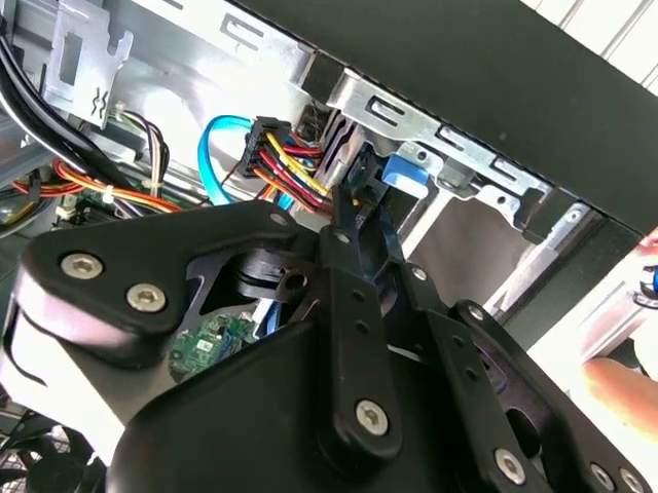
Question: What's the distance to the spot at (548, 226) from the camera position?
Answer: About 5.7 inches from the camera.

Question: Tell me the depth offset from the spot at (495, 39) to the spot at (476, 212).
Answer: by 5.0 inches

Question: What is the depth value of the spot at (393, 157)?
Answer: I'd estimate 5.7 inches.

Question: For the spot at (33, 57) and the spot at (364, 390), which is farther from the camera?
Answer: It's the spot at (33, 57).

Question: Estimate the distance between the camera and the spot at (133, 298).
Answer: Roughly 2.7 inches.

